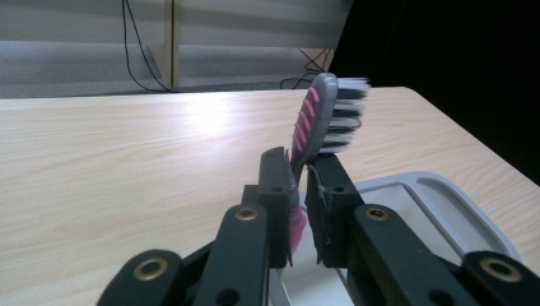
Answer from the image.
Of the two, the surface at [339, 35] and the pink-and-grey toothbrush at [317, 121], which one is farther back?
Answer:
The surface at [339, 35]
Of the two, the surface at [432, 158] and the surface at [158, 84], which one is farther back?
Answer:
The surface at [158, 84]
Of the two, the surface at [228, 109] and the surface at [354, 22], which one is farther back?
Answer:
The surface at [354, 22]
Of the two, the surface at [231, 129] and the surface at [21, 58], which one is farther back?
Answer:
The surface at [21, 58]
